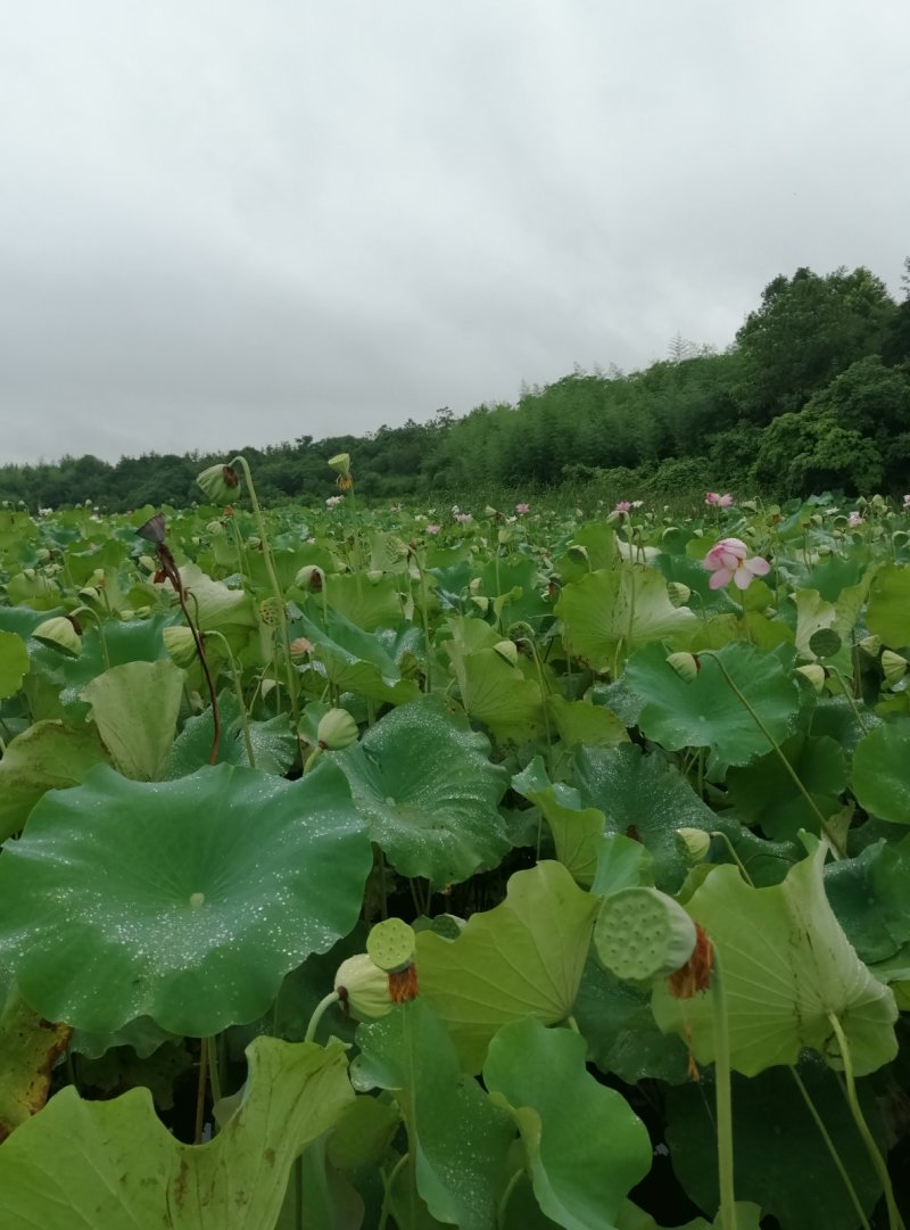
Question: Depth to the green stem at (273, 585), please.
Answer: around 7.6 ft

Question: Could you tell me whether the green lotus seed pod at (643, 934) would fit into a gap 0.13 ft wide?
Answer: no

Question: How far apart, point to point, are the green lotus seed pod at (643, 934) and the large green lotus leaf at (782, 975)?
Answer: around 1.3 ft

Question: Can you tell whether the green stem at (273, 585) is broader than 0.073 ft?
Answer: no

